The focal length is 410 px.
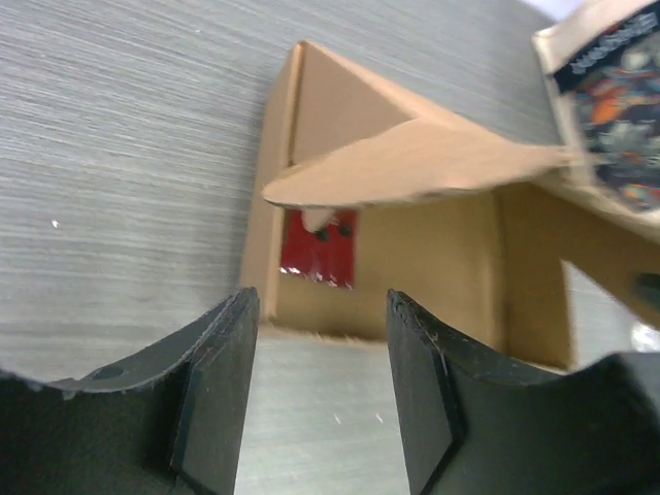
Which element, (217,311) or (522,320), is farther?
(522,320)

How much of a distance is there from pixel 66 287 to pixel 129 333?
0.041 meters

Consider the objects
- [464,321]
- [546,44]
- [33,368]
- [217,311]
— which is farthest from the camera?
[546,44]

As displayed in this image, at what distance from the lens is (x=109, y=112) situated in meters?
0.252

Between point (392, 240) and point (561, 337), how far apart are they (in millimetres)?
159

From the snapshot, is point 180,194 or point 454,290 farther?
point 454,290

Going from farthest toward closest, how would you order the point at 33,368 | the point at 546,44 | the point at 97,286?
the point at 546,44 > the point at 97,286 > the point at 33,368

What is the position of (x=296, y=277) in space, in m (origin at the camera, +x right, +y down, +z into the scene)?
(-0.024, 0.020, 0.284)

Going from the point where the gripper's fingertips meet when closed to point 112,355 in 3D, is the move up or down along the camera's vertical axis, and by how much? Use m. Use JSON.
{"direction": "down", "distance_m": 0.039}

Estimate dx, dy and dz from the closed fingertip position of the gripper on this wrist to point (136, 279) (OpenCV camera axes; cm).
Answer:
(-11.0, -0.1, 8.5)

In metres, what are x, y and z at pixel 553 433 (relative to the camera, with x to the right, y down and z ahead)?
(0.026, 0.021, 0.047)

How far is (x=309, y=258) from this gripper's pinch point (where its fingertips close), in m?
0.142

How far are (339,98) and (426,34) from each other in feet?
0.959

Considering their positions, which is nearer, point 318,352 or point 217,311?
point 217,311

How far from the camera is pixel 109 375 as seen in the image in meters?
0.070

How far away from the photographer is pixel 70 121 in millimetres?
239

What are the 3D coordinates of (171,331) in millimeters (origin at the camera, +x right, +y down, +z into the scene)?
(-93, 48, 236)

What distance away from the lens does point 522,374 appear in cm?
7.0

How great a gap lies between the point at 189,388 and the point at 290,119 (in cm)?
20.0

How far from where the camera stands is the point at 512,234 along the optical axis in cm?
38.8

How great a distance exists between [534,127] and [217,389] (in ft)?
1.699

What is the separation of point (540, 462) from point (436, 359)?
34 millimetres

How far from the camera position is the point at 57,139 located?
0.233 metres

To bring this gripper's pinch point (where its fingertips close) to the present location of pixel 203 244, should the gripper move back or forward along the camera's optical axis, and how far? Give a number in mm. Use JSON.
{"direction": "forward", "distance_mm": 109}

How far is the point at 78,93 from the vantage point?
0.806 ft

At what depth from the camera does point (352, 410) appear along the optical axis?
0.911 feet

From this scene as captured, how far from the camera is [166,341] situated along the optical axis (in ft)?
0.307
